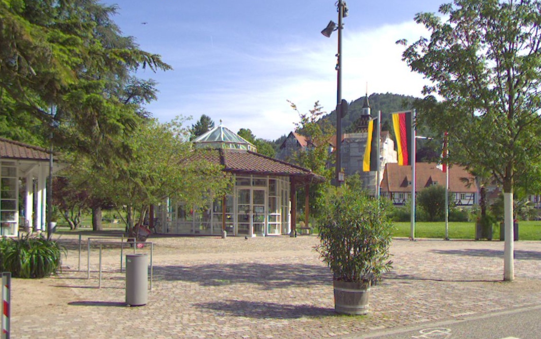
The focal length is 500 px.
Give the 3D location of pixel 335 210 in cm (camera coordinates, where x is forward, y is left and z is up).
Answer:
(796, -102, -63)

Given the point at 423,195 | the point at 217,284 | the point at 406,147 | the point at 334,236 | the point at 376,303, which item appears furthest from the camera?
the point at 423,195

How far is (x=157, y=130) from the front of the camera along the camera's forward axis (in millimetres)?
17530

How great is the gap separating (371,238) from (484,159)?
4.58 meters

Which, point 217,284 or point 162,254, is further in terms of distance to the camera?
point 162,254

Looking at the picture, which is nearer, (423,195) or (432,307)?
(432,307)

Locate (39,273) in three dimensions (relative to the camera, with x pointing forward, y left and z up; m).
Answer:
(10.27, 4.88, -2.11)

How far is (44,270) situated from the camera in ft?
34.8

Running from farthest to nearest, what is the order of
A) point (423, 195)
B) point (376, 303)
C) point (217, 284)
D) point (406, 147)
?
1. point (423, 195)
2. point (406, 147)
3. point (217, 284)
4. point (376, 303)

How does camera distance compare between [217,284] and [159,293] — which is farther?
[217,284]

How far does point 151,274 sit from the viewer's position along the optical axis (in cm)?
1068

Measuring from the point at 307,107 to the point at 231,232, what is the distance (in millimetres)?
15255

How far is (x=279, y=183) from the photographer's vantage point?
29.6 meters

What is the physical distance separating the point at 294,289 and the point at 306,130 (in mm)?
29586

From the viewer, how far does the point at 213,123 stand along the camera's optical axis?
1210 inches

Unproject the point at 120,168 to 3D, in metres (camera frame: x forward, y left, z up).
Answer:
(10.52, 3.18, 0.01)

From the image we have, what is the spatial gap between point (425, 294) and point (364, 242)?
101 inches

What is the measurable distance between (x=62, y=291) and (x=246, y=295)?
3204 millimetres

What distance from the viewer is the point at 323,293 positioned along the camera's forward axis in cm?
905

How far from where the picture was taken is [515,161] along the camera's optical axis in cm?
1152

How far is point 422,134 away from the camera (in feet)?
39.1

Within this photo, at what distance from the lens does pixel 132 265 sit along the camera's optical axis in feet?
25.5

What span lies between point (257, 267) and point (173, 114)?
285 inches
